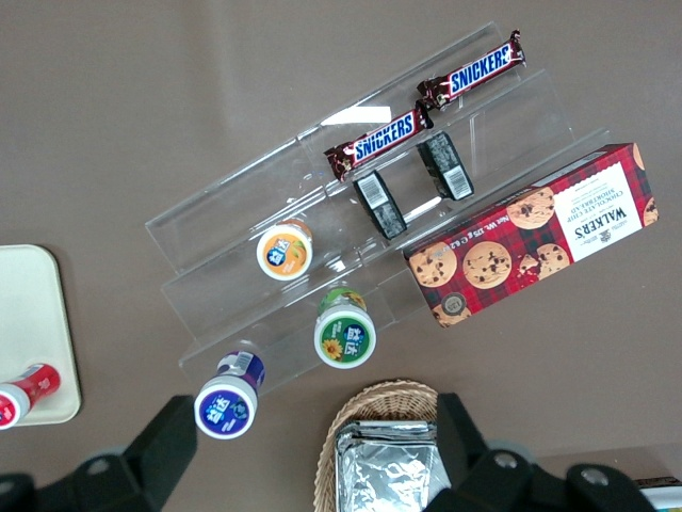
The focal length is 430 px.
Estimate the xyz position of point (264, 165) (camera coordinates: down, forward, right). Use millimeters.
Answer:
(-115, 557, -109)

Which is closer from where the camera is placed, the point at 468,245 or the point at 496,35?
the point at 468,245

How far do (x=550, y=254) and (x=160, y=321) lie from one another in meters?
0.506

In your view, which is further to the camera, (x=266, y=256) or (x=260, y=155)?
(x=260, y=155)

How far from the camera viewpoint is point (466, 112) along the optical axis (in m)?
0.540

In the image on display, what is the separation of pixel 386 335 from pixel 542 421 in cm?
27.8

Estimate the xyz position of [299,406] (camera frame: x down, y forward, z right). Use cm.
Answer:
(22.7, 62.3, -7.0)

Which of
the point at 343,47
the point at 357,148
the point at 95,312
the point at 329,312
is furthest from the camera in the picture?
the point at 95,312

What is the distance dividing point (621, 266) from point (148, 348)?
26.80 inches

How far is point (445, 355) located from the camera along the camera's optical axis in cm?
61.5

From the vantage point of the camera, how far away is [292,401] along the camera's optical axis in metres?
0.620

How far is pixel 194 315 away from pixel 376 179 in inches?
12.99

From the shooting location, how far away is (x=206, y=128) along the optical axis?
554mm

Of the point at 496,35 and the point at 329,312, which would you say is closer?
the point at 329,312

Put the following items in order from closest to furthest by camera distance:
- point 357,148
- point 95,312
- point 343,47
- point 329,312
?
point 329,312, point 357,148, point 343,47, point 95,312

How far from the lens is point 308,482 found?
0.644 metres

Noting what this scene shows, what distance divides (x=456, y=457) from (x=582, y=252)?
0.363m

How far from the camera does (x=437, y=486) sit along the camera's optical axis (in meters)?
0.568

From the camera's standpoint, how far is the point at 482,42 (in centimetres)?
54.2

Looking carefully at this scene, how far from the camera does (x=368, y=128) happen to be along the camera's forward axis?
55.4 cm

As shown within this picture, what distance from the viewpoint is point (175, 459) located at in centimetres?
12.5

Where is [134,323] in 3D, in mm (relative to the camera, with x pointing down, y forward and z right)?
(100, 599, -300)

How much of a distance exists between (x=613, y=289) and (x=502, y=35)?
0.382m
